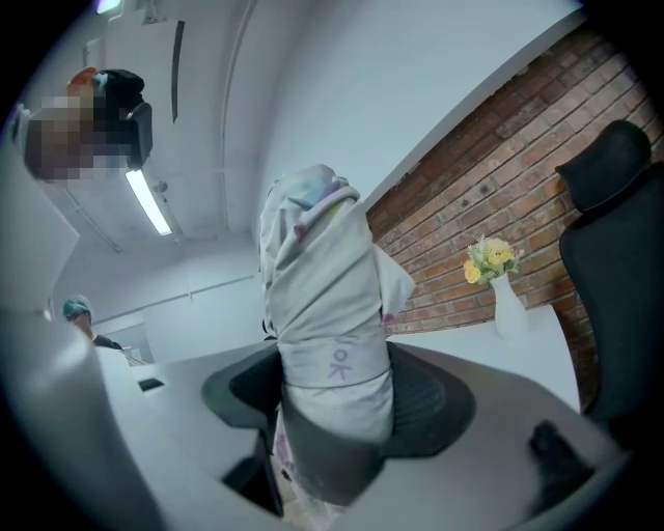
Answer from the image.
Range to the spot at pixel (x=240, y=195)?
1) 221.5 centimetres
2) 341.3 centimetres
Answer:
1) 221.5 centimetres
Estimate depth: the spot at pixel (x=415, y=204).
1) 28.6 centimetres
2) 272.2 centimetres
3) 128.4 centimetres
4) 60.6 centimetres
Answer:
4) 60.6 centimetres
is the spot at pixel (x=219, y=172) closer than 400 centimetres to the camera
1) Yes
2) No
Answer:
1) Yes
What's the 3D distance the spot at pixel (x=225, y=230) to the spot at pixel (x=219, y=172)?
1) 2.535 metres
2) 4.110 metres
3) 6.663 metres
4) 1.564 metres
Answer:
4) 1.564 metres
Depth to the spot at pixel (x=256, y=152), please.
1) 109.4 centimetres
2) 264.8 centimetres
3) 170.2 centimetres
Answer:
3) 170.2 centimetres
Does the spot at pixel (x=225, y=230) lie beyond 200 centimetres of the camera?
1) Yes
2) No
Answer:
1) Yes
